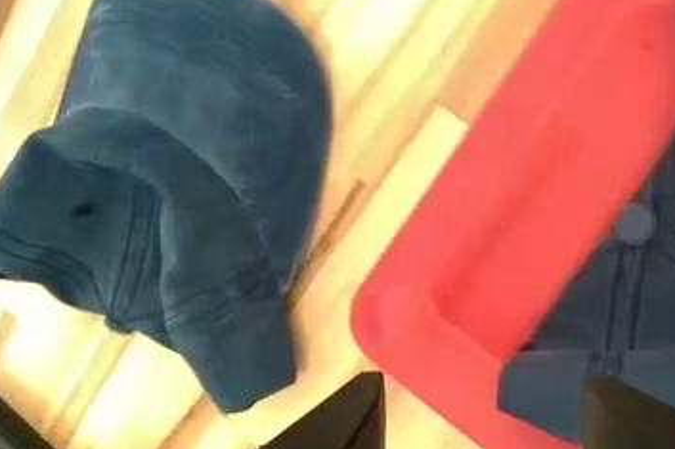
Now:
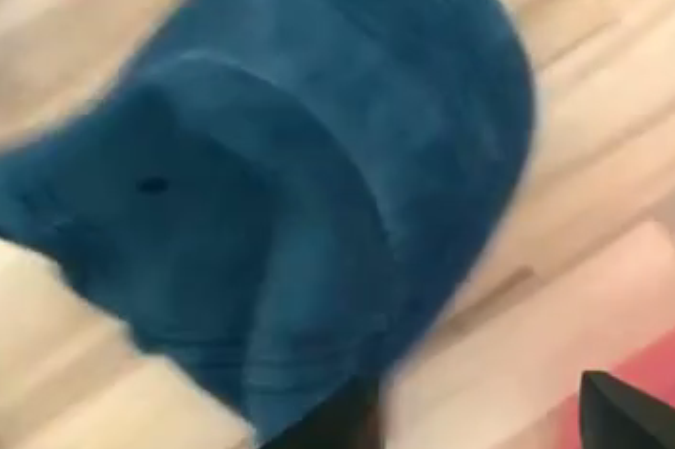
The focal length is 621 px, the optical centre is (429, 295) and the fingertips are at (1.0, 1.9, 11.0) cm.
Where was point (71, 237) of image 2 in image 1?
[46, 265]
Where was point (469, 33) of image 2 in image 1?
[236, 21]
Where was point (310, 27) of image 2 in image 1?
[127, 59]
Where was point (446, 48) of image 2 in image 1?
[222, 38]
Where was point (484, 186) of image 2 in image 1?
[295, 128]
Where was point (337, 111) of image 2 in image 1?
[162, 112]
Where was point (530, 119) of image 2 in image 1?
[319, 64]
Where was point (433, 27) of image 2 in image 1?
[207, 26]
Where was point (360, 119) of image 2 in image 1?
[178, 111]
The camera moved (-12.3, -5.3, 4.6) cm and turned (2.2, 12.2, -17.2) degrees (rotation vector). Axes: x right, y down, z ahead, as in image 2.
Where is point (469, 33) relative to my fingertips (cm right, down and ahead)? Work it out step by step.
Match in image 1: (236, 21)
Lens distortion: small
Corrected for the turn = (236, 21) rotated by (-2.2, -12.2, 17.2) degrees = (182, -39)
Shift in x = 182 - 469 = -287 px
Pixels from centre = 182 - 429 = -247 px
Depth = (focal length * move right - pixels from centre * move ahead) / shift = (621 * (-12.3) - (-247) * 4.6) / (-287) = (-7638.3 - (-1136.2)) / (-287) = -6502.1 / (-287) = 22.7 cm
Right of the camera = (x - centre x) * depth / focal length = (469 - 429) * 22.7 / 621 = 1.5 cm
Down from the camera = (y - centre y) * depth / focal length = (33 - 295) * 22.7 / 621 = -9.6 cm
From the fingertips = (right, down, depth) - fingertips = (1.5, -9.6, 22.7) - (1.0, 1.9, 11.0) = (0.5, -11.5, 11.7) cm
Between the fingers? no
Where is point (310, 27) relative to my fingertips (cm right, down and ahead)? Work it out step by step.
Match in image 1: (127, 59)
Lens distortion: small
Corrected for the turn = (127, 59) rotated by (-2.2, -12.2, 17.2) degrees = (46, -49)
Shift in x = 46 - 310 = -264 px
Pixels from centre = 46 - 429 = -383 px
Depth = (focal length * move right - pixels from centre * move ahead) / shift = (621 * (-12.3) - (-383) * 4.6) / (-264) = (-7638.3 - (-1761.8)) / (-264) = -5876.5 / (-264) = 22.3 cm
Right of the camera = (x - centre x) * depth / focal length = (310 - 429) * 22.3 / 621 = -4.3 cm
Down from the camera = (y - centre y) * depth / focal length = (27 - 295) * 22.3 / 621 = -9.6 cm
From the fingertips = (right, down, depth) - fingertips = (-4.3, -9.6, 22.3) - (1.0, 1.9, 11.0) = (-5.3, -11.5, 11.3) cm
Between the fingers? no
